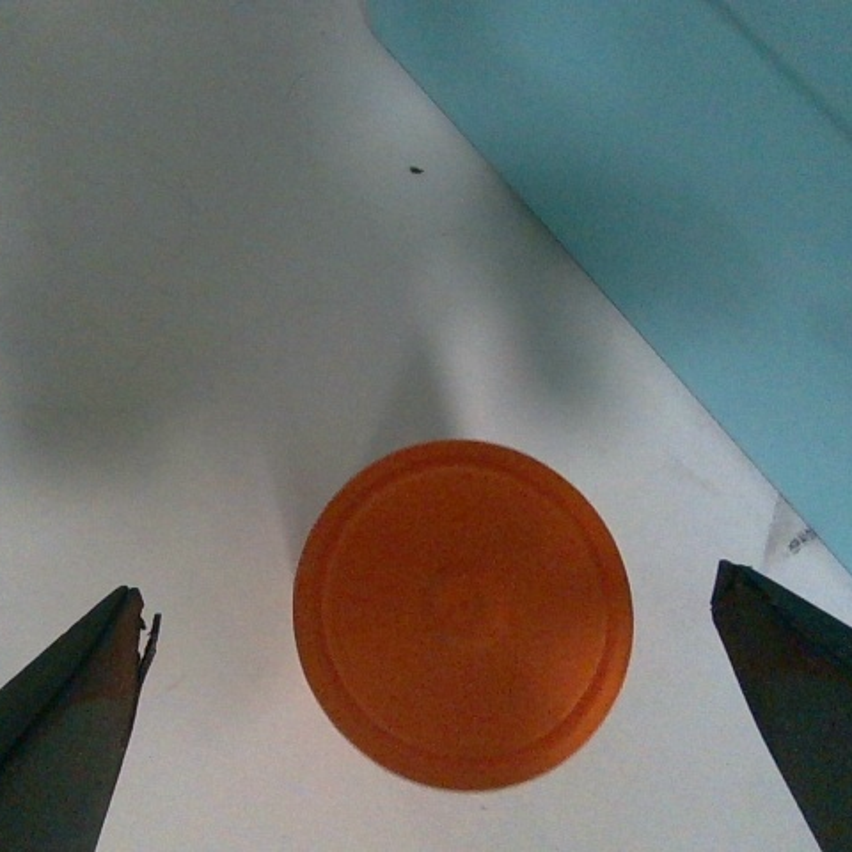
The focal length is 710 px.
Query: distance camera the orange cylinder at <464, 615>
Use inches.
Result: 3.5in.
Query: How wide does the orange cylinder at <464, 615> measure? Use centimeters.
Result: 4.3cm.
